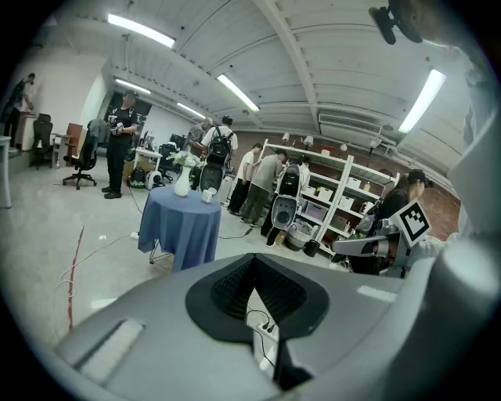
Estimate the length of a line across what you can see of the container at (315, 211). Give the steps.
Real span ≈ 39.5 cm
Edges: (306, 207), (325, 215)
Apparent span = √((325 - 306)² + (215 - 207)²) = 21 px
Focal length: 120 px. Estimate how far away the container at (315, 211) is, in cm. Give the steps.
Depth = focal length × real span / apparent span = 120 × 39.5 / 21 = 225.7 cm
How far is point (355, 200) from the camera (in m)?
2.036
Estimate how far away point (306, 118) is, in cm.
257.0
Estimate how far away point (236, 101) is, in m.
2.754
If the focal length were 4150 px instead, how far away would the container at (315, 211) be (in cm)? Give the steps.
Depth = focal length × real span / apparent span = 4150 × 39.5 / 21 = 7806.0 cm
